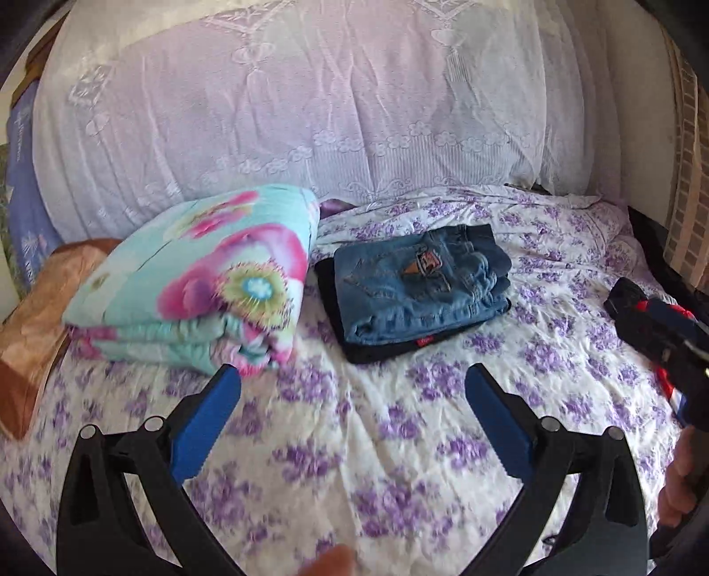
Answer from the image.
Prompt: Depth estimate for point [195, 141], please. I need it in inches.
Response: ~18.9 inches

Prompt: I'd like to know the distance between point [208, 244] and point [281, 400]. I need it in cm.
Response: ~24.3 centimeters

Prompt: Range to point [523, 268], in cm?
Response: ~47.8 centimeters

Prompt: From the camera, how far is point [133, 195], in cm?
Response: ~51.1 centimeters

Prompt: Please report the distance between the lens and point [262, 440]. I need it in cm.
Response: ~22.3 centimeters

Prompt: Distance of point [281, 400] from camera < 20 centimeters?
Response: No

